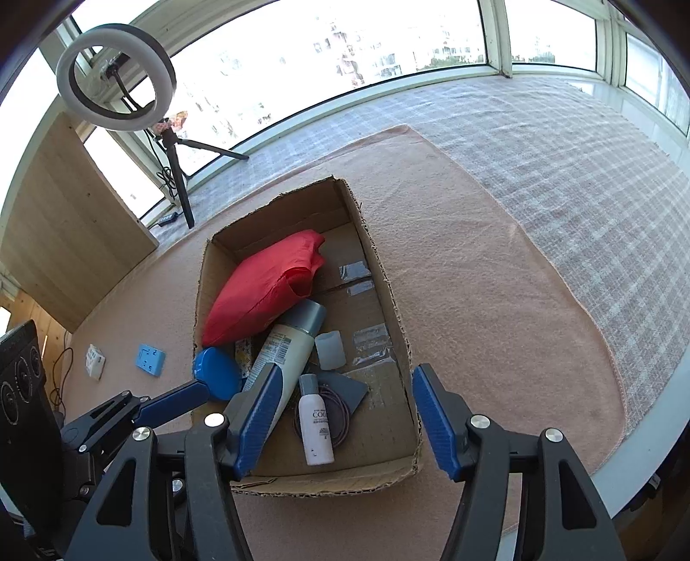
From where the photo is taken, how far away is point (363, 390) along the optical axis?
193 mm

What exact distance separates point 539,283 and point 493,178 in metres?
0.154

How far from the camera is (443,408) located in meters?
0.082

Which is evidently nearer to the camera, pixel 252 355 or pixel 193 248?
pixel 252 355

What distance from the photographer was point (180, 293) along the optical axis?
340 mm

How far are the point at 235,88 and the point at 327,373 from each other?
22.70 inches

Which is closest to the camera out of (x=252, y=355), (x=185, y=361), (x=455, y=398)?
(x=455, y=398)

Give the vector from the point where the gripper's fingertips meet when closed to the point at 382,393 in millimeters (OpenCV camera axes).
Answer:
(27, 35, 64)

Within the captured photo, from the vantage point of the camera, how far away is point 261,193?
1.265 feet

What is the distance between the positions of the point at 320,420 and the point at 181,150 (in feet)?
2.028

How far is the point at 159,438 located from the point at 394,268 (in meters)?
0.227

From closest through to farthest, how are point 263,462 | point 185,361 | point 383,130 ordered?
point 263,462 → point 185,361 → point 383,130

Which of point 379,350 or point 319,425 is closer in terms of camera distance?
point 319,425

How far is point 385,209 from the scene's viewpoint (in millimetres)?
287

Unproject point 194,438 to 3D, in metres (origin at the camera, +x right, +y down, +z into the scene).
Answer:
(-0.046, 0.042, 0.063)

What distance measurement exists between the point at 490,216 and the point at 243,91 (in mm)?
534

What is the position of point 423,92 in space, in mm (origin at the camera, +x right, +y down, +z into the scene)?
(166, -443, 426)

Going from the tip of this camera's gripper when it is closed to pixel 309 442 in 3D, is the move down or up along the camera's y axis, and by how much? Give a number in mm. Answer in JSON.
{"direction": "down", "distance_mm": 66}

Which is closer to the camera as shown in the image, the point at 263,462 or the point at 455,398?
the point at 455,398

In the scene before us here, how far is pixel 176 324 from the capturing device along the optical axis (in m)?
0.315

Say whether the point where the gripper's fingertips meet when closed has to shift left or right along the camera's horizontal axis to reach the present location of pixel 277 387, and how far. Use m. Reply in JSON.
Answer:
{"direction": "left", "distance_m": 0.031}

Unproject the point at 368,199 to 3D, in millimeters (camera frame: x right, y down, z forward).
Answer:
(27, -120, 303)

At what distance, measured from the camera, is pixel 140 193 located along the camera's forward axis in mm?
465

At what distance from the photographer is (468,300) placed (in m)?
0.211

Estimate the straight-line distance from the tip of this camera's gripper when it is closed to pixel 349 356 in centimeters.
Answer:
9.0

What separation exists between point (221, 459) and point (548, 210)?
345 mm

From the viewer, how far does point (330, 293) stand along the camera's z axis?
0.252 meters
